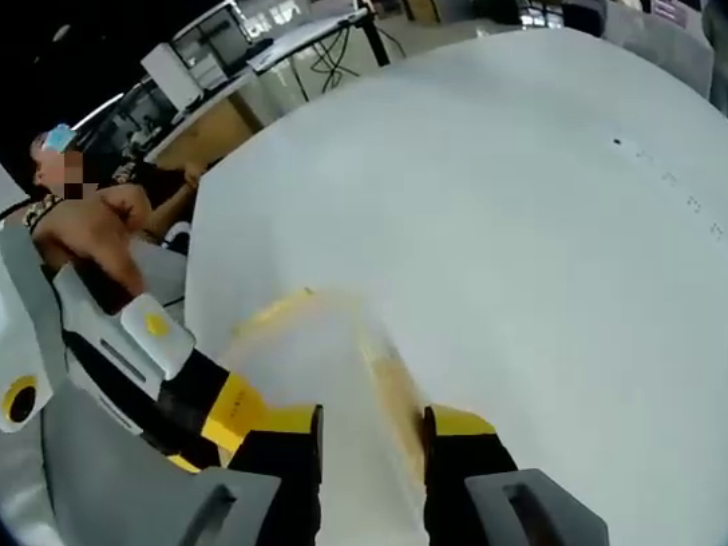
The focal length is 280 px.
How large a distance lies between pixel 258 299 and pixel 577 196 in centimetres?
34.2

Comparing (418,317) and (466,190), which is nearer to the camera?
(418,317)

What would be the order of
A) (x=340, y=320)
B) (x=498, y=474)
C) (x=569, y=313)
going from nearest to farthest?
(x=498, y=474) < (x=569, y=313) < (x=340, y=320)

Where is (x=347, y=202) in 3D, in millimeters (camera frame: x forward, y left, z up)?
(309, 19, 78)

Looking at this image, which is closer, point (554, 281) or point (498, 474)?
point (498, 474)

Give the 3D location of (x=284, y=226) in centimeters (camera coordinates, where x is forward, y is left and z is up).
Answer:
(32.9, 9.5, 5.6)

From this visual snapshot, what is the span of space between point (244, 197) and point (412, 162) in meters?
0.268

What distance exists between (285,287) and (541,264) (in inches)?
9.29

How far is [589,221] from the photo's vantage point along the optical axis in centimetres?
19.4

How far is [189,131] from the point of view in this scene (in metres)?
1.564

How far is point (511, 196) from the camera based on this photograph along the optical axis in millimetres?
237

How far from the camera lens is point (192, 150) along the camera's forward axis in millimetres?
1679

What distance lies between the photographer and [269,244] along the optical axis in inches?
12.74

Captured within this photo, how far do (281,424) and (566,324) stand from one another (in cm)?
19.4

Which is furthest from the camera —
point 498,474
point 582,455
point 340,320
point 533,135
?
point 533,135

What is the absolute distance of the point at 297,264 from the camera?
0.288m

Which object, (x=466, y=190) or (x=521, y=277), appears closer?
(x=521, y=277)

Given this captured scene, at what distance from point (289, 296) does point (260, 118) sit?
2.127 metres

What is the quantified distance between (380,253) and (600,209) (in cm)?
22.1

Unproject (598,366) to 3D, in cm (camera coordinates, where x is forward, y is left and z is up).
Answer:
(14.0, -16.5, -6.3)

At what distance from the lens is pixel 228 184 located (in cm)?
47.1

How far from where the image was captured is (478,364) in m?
0.178

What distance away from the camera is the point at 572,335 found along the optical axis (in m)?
0.160
